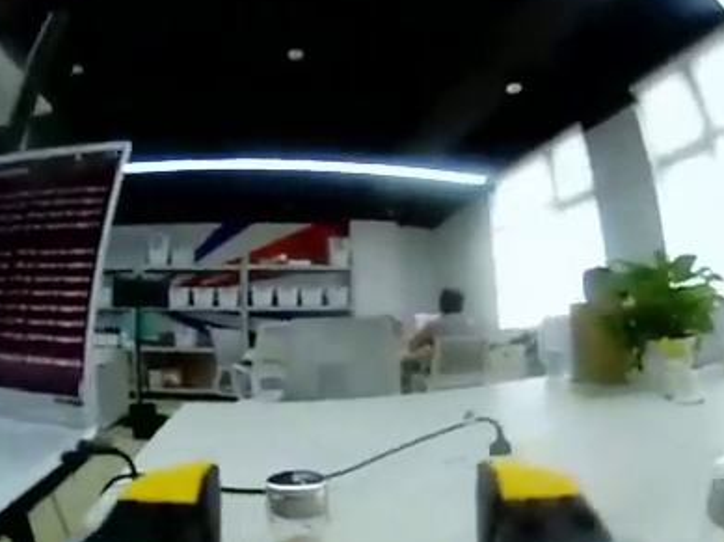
what depth is point (x=429, y=457) at
0.5 meters

Point (x=395, y=289) is how far from the camera?
5.4 meters

Which one is more in the foreground, point (x=380, y=237) or point (x=298, y=529)?
Point (x=298, y=529)

Camera-to-point (x=585, y=211) range?
3.1 meters

Say whether point (x=302, y=293) sits closer to the lens than point (x=598, y=216) does. Reply YES or NO.
NO

